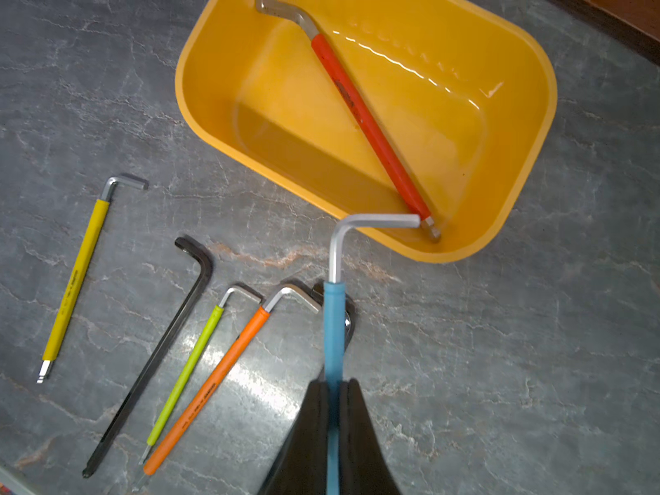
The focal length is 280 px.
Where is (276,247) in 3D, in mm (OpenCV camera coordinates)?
(-47, 0, 246)

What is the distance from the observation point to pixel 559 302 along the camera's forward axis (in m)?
0.24

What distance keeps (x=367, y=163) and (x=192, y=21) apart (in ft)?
0.70

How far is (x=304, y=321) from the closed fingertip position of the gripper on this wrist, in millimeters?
148

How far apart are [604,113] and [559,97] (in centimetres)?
4.0

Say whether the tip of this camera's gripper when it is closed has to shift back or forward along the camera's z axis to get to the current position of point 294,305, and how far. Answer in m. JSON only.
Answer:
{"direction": "forward", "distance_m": 0.147}

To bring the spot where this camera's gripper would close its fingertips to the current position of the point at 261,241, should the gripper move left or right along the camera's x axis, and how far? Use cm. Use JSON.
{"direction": "left", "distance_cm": 6.0}

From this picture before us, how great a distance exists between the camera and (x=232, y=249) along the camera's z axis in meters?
0.25

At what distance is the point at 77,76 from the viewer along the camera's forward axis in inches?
10.22

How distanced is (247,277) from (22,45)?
0.31 m

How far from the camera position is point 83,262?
24.3cm

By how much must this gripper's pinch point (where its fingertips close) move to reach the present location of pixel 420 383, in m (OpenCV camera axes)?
(0.077, 0.058, 0.141)

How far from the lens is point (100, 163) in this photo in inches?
10.01

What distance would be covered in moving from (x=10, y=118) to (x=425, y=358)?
437mm

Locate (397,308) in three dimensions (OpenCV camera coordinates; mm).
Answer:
(58, 49, 241)

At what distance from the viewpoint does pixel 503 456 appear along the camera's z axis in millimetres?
232

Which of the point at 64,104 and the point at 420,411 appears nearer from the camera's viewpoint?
the point at 420,411

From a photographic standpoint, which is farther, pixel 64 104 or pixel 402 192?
pixel 64 104

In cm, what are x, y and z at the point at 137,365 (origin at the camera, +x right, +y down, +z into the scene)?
(-17.0, 9.7, 24.3)

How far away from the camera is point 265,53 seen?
0.833 ft

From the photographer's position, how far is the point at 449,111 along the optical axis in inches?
9.62

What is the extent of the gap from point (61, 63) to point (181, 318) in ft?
0.85

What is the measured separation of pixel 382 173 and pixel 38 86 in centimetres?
33.7

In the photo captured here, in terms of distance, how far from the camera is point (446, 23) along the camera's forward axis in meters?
0.20
